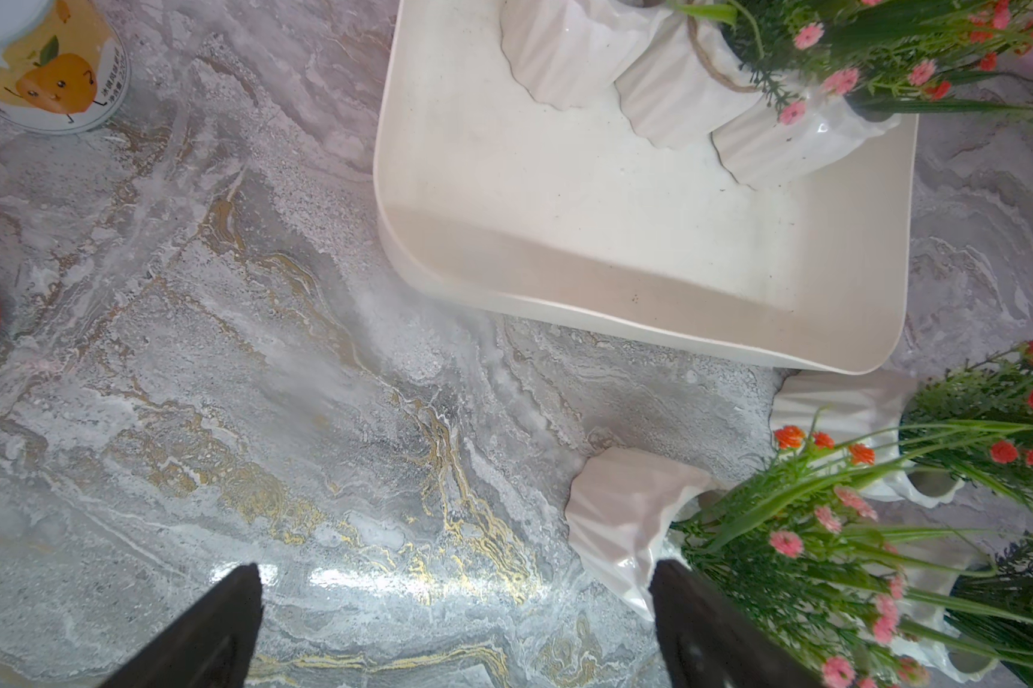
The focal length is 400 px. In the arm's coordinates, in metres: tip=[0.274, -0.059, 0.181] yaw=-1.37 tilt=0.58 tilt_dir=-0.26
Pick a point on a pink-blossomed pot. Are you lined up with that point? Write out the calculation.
Pink-blossomed pot: pixel (860, 402)
Where the gripper would land: (385, 450)
Offset right in the picture ≈ 0.328 m
Offset up in the picture ≈ 0.025 m
Picture right, in the arm's axes = (cos(yaw), sin(yaw)) = (cos(-1.37), sin(-1.37)) = (0.199, -0.980)
Picture up, in the arm's axes = (-sin(yaw), cos(yaw)) = (0.980, 0.199)
Move = offset right * picture right + offset up * picture up = 0.328 * (0.199, -0.980) + 0.025 * (0.980, 0.199) = (0.090, -0.316) m
New position = tip + move = (0.274, -0.059) + (0.090, -0.316) = (0.364, -0.375) m
Distance to move = sqrt(0.090^2 + (-0.316)^2) = 0.329 m
Lined up (within 0.02 m)? 0.329 >= 0.02, so no
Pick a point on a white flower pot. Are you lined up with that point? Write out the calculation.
White flower pot: pixel (633, 487)
Where the gripper would land: (385, 450)
Offset right in the picture ≈ 0.141 m
Offset up in the picture ≈ -0.019 m
Picture right, in the arm's axes = (cos(yaw), sin(yaw)) = (cos(-1.37), sin(-1.37)) = (0.199, -0.980)
Picture up, in the arm's axes = (-sin(yaw), cos(yaw)) = (0.980, 0.199)
Move = offset right * picture right + offset up * picture up = 0.141 * (0.199, -0.980) + (-0.019) * (0.980, 0.199) = (0.009, -0.142) m
New position = tip + move = (0.274, -0.059) + (0.009, -0.142) = (0.283, -0.201) m
Distance to move = sqrt(0.009^2 + (-0.142)^2) = 0.142 m
Lined up (within 0.02 m)? 0.142 >= 0.02, so no
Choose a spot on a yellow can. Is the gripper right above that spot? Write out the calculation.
Yellow can: pixel (38, 55)
Where the gripper would land: (385, 450)
Offset right in the picture ≈ -0.154 m
Offset up in the picture ≈ 0.174 m
Picture right, in the arm's axes = (cos(yaw), sin(yaw)) = (cos(-1.37), sin(-1.37)) = (0.199, -0.980)
Picture up, in the arm's axes = (-sin(yaw), cos(yaw)) = (0.980, 0.199)
Move = offset right * picture right + offset up * picture up = -0.154 * (0.199, -0.980) + 0.174 * (0.980, 0.199) = (0.140, 0.186) m
New position = tip + move = (0.274, -0.059) + (0.140, 0.186) = (0.414, 0.127) m
Distance to move = sqrt(0.140^2 + 0.186^2) = 0.233 m
Lined up (within 0.02 m)? 0.233 >= 0.02, so no
